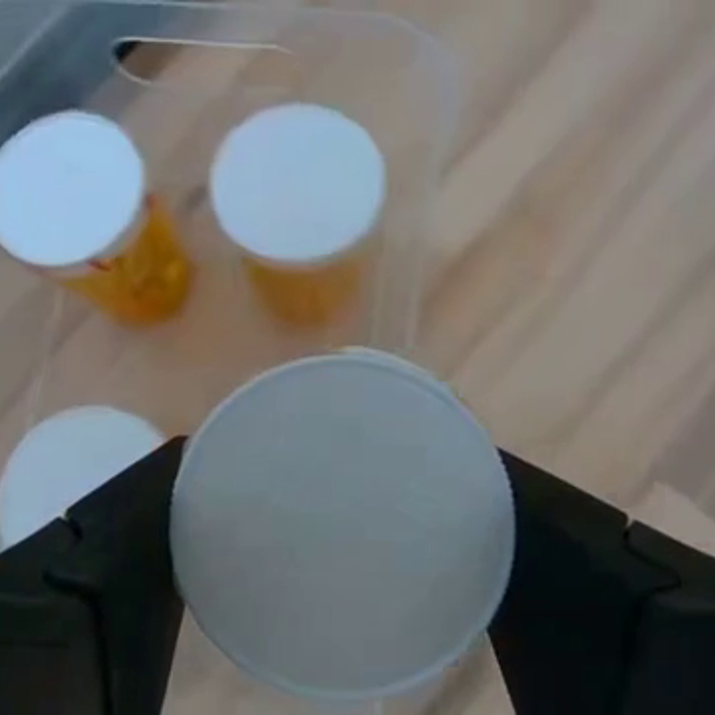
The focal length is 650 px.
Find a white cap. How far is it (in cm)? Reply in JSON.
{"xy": [296, 171], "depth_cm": 16.5}
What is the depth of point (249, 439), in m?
0.082
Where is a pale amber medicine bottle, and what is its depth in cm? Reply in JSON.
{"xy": [80, 221], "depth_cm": 16.6}
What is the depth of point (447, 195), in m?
0.233
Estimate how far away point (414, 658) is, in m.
0.077
